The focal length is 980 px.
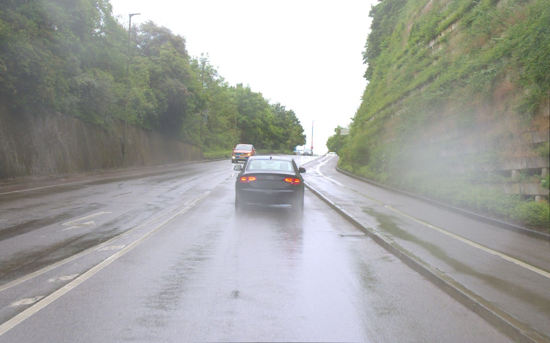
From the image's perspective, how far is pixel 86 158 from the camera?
138 feet

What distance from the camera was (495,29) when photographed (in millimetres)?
30854

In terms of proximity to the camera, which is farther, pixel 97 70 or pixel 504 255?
pixel 97 70

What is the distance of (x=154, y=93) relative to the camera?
57.4 meters

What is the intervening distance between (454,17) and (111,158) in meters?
17.1

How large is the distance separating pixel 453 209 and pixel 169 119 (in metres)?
43.2

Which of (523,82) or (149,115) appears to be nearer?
(523,82)

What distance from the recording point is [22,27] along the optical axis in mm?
32908

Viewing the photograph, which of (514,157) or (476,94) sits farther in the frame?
(476,94)

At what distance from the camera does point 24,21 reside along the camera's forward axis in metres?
34.4

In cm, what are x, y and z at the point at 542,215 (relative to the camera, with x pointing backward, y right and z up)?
(-1811, 496, -88)

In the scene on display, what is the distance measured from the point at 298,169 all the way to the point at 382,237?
21.5 ft

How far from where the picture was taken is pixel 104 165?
45.0 meters

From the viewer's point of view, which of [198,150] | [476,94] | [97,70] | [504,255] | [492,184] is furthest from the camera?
[198,150]

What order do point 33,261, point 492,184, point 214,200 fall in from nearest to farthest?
point 33,261, point 492,184, point 214,200

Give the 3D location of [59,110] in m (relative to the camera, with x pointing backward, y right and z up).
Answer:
(-39.69, -8.63, 2.33)

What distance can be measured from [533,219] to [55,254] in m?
10.0

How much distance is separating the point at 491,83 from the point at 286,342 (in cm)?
2074

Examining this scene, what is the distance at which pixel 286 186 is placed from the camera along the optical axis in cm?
2370

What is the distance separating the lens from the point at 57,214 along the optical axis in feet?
69.7

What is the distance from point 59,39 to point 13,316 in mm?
29885

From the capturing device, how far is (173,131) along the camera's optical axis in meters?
64.3

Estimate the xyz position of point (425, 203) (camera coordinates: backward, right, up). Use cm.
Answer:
(-2702, 420, -96)
